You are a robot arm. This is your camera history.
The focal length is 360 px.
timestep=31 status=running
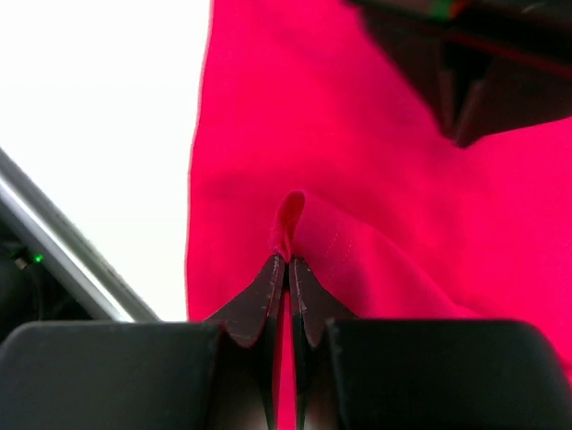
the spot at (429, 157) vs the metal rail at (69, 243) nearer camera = spot at (429, 157)
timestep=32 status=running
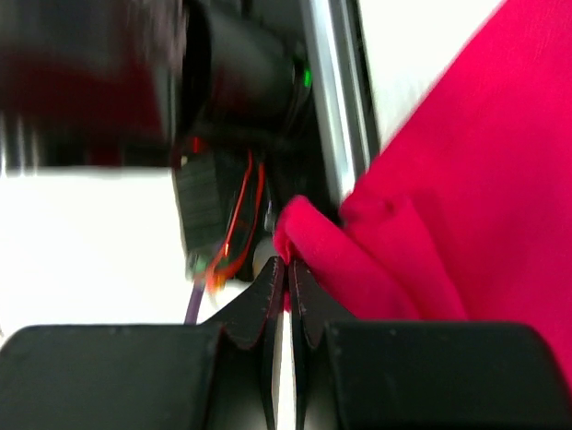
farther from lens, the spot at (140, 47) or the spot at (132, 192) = spot at (132, 192)
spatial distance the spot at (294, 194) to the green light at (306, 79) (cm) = 5.5
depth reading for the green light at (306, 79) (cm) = 16.8
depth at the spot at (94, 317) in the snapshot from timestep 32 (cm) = 31.6
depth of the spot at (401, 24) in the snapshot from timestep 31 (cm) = 7.8
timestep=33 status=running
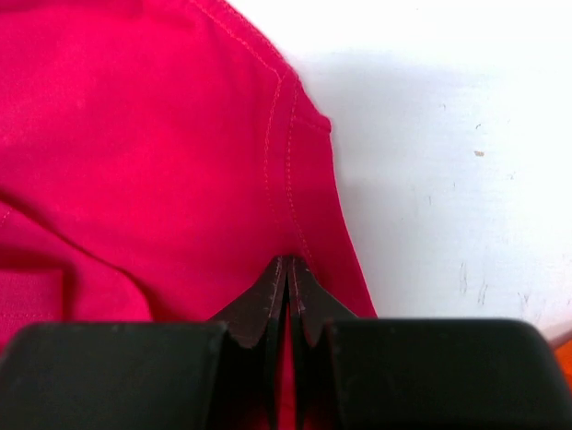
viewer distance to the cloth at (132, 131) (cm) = 13.8
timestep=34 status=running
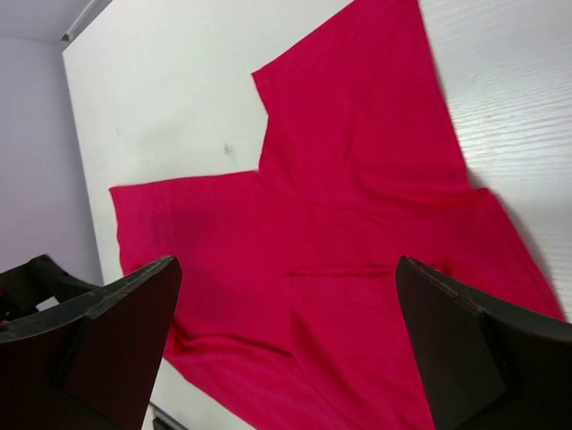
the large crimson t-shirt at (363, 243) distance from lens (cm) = 30.9
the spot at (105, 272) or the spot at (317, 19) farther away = spot at (105, 272)
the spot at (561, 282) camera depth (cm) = 22.0
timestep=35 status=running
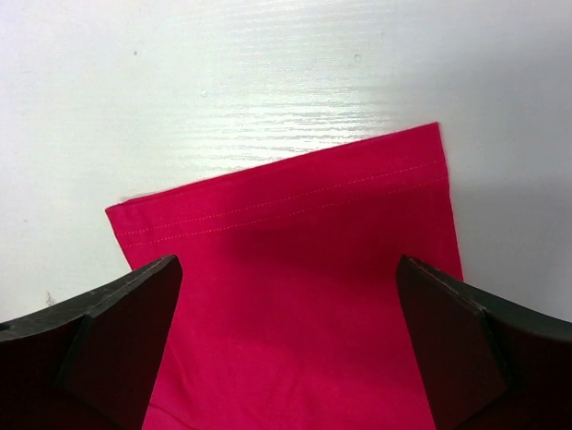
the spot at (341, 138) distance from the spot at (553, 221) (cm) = 8.8
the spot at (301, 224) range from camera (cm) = 16.7
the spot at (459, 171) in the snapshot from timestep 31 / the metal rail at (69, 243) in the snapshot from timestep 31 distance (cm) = 21.5
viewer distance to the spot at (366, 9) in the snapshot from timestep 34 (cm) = 27.6
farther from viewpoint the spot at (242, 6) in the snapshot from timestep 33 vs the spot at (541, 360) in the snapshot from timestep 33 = spot at (242, 6) in the snapshot from timestep 33
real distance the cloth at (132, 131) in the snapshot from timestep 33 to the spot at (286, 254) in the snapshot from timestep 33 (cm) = 7.6
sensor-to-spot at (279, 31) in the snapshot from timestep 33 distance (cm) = 13.7
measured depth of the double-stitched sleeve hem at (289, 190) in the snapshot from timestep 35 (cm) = 16.5
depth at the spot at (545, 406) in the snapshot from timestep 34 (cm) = 6.2
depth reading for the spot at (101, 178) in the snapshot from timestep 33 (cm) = 14.0
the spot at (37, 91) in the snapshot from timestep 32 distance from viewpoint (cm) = 6.1
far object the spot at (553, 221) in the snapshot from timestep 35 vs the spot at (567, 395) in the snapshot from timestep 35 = spot at (553, 221) in the snapshot from timestep 35
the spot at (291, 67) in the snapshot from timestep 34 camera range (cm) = 33.4
